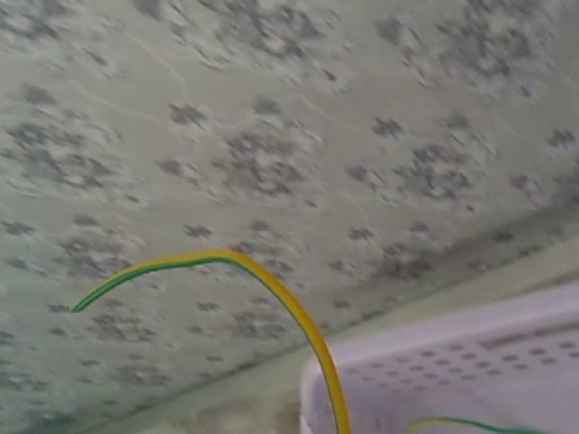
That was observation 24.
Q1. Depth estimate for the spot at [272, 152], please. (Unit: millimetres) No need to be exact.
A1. about 302 mm

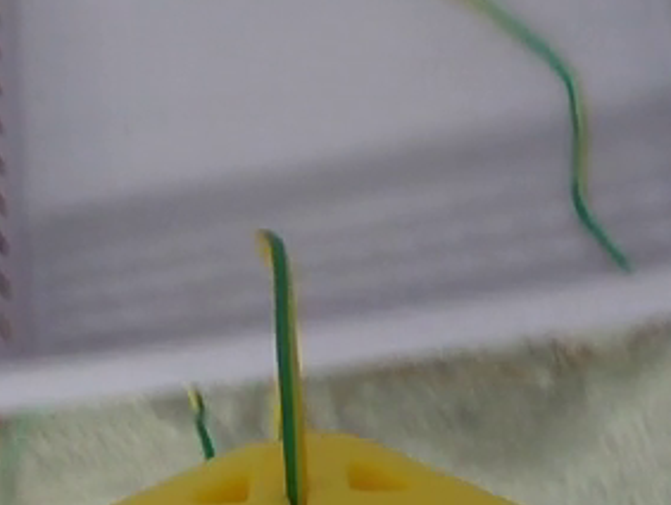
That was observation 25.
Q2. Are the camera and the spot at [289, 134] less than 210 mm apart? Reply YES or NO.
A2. NO

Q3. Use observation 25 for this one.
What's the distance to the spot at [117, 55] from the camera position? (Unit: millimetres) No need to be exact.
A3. about 339 mm

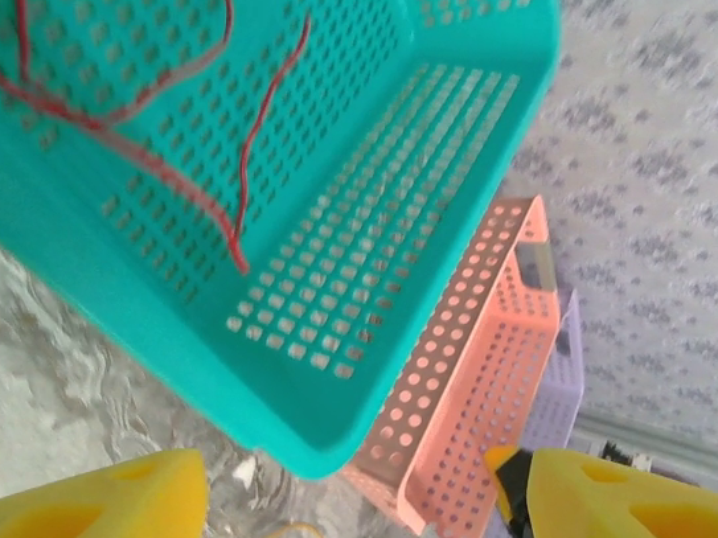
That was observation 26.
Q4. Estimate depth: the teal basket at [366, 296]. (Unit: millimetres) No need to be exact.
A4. about 271 mm

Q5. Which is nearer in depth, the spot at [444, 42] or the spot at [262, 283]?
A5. the spot at [262, 283]

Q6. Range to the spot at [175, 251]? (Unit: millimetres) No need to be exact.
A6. about 257 mm

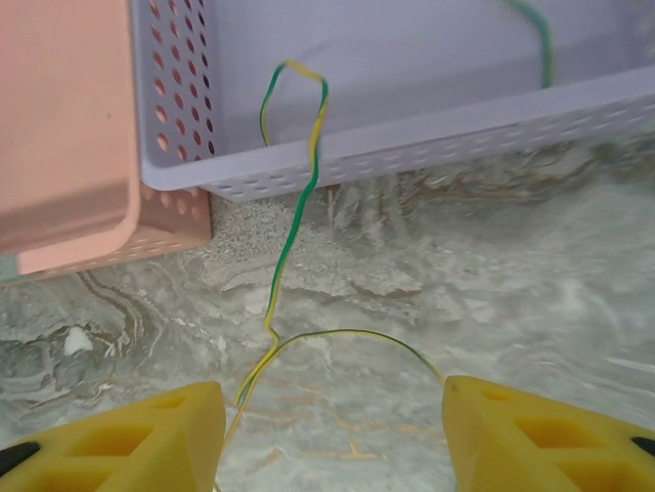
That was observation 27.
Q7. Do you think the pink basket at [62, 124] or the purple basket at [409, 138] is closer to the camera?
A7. the purple basket

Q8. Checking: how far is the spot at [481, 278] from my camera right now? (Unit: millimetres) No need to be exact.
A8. about 217 mm

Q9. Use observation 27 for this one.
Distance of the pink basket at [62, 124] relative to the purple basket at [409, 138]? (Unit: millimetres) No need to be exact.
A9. about 266 mm

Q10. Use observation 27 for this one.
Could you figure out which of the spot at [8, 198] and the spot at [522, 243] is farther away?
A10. the spot at [8, 198]

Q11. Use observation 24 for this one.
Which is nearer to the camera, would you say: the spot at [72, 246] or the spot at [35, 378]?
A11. the spot at [72, 246]

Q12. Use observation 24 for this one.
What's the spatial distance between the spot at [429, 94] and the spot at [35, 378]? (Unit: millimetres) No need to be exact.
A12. about 363 mm

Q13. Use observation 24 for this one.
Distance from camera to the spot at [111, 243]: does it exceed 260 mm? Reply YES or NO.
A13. YES

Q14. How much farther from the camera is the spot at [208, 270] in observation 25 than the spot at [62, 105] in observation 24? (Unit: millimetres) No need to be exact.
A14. 55 mm

